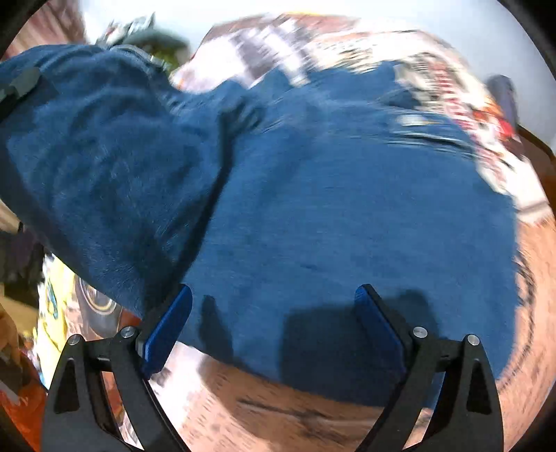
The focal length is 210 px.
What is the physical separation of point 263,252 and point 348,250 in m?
0.056

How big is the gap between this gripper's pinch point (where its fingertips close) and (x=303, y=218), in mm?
52

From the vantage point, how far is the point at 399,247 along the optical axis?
11.8cm

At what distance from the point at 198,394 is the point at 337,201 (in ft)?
0.569

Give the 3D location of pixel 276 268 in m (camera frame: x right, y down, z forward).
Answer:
(0.003, 0.025, 0.137)

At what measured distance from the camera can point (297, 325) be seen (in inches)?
4.66

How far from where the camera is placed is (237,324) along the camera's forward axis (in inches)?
4.98

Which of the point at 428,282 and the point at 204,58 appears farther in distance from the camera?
the point at 204,58

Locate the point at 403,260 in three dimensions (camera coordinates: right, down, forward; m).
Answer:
(0.083, 0.019, 0.114)

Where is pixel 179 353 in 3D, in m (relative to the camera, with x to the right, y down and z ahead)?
(-0.073, 0.097, 0.138)

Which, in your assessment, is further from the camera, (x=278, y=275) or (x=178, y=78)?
(x=178, y=78)

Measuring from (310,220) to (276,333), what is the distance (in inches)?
3.03

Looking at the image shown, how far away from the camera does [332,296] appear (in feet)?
0.396

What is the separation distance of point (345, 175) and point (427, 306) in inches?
4.19

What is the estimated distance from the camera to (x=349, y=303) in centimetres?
11.6

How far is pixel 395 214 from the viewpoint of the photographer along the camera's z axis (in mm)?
126

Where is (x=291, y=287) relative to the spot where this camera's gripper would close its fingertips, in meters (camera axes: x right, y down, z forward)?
(0.011, -0.001, 0.000)

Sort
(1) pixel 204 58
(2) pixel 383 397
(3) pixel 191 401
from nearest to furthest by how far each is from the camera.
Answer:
(2) pixel 383 397 → (3) pixel 191 401 → (1) pixel 204 58

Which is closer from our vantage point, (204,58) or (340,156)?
(340,156)

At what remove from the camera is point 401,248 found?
11.7 cm

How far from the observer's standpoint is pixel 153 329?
0.223 feet

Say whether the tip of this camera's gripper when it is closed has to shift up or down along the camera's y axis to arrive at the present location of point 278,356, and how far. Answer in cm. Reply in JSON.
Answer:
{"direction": "down", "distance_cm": 4.0}

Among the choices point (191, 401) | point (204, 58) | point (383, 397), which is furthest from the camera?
point (204, 58)

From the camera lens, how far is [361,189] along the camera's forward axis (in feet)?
0.457

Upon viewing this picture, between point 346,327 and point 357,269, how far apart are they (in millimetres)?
35

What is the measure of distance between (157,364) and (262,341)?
0.071m

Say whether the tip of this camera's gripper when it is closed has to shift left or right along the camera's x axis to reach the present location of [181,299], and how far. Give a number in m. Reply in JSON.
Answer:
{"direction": "left", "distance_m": 0.045}
